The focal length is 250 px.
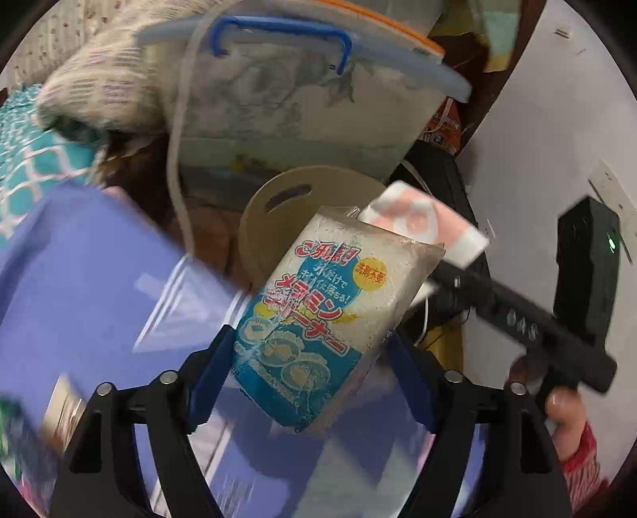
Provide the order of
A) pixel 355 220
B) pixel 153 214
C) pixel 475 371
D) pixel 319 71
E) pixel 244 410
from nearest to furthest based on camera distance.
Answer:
pixel 355 220
pixel 244 410
pixel 319 71
pixel 153 214
pixel 475 371

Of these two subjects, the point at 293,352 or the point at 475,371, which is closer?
the point at 293,352

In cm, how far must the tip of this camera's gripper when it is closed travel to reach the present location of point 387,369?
7.9

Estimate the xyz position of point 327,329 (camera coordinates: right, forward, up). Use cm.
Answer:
(0.6, 9.6, -2.4)

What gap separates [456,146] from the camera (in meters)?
0.886

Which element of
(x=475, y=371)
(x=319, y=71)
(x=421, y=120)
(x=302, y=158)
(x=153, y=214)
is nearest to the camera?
(x=319, y=71)

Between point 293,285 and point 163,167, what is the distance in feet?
1.459

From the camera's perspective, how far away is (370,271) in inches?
3.95

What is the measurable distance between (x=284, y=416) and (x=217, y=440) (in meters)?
0.085

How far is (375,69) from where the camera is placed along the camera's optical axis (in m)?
0.205

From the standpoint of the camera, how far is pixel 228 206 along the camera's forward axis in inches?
19.09

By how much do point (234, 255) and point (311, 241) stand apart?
385 mm

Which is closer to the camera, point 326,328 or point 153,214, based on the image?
point 326,328

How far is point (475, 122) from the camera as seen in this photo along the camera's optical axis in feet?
2.489

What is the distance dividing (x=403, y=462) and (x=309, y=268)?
16.5 cm

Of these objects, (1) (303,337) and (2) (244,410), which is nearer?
(1) (303,337)

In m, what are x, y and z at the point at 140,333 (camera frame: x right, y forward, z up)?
(-0.135, 0.153, -0.052)

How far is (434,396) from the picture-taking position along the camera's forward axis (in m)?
0.065

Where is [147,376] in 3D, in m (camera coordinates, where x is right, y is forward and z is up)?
(-0.122, 0.138, -0.080)

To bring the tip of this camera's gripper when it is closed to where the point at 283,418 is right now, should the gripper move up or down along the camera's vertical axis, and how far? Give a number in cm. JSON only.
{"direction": "down", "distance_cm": 2.8}

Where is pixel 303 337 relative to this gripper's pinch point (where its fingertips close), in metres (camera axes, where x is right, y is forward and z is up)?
(-0.004, -0.033, 0.006)

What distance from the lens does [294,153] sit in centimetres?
33.5

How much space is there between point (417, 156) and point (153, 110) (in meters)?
0.775

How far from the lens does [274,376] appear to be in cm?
9.4

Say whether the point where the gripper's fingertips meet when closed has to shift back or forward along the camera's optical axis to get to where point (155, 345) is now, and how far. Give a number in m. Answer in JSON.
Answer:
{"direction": "forward", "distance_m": 0.021}

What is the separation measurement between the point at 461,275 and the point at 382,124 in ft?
0.799

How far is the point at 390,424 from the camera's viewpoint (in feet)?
0.484
